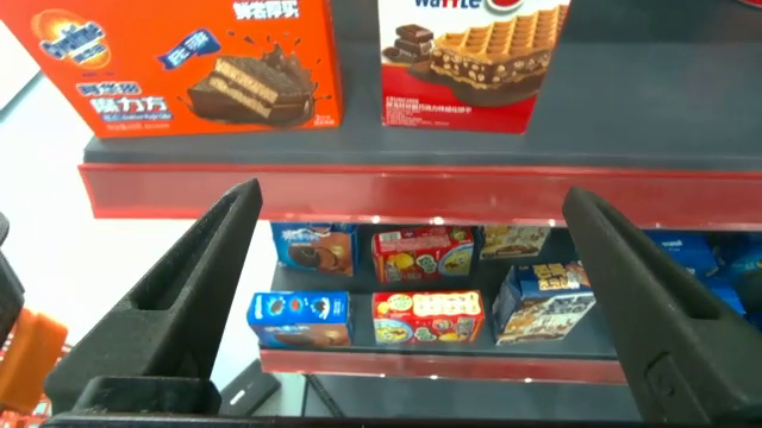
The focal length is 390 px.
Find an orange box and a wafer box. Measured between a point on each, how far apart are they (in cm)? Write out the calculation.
Orange box: at (195, 65), depth ≈ 22.4 cm
Wafer box: at (463, 65), depth ≈ 22.3 cm
Difference across the image ≈ 15.4 cm
Depth difference = 22.4 - 22.3 = 0.1 cm
Total distance = √(difference across the image² + depth difference²) = √(15.4² + 0.1²) = 15.4 cm
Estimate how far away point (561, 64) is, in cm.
30.8
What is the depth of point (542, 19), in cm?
19.8
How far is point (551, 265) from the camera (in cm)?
48.2
